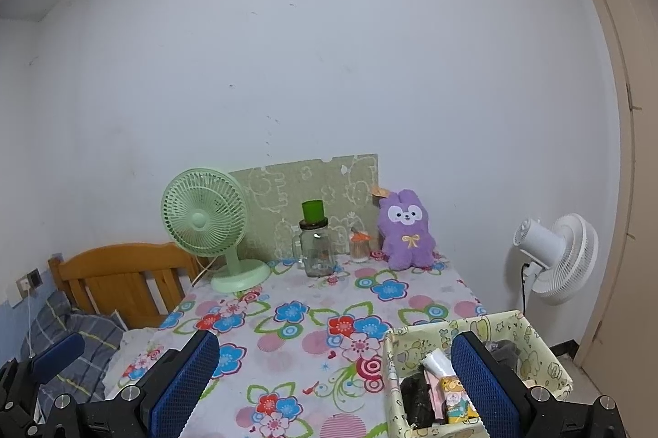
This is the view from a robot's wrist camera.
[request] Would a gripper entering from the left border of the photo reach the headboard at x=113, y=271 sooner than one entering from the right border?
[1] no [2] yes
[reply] [2]
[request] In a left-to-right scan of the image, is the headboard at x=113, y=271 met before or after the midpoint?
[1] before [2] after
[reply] [1]
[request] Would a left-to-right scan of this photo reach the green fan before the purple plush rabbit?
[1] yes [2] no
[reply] [1]
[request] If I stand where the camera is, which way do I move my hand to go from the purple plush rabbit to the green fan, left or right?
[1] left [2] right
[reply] [1]
